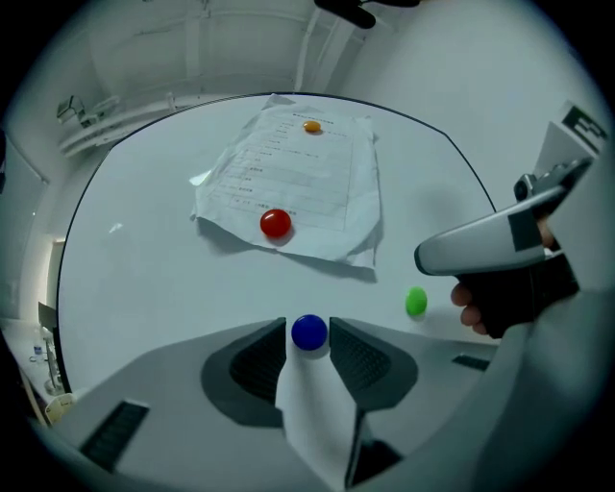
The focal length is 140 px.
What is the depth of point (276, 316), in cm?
11.3
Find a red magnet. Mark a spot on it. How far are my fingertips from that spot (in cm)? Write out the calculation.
Where the fingertips would meet: pixel (318, 312), depth ≈ 11.0 cm
Red magnet: pixel (275, 222), depth ≈ 12.9 cm
Forward = object depth - fingertip depth = 12.9 - 11.0 = 1.9 cm
Right of the fingertips ≈ -3.8 cm
Down from the fingertips ≈ -7.5 cm
Total distance = √(forward² + right² + down²) = √(1.9² + (-3.8)² + (-7.5)²) = 8.6 cm
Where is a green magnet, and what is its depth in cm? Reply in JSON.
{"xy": [415, 302], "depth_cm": 12.2}
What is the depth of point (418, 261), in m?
0.087
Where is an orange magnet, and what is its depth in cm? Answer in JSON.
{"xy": [312, 126], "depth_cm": 19.3}
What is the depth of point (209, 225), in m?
0.132
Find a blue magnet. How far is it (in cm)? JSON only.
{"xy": [308, 331], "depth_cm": 10.8}
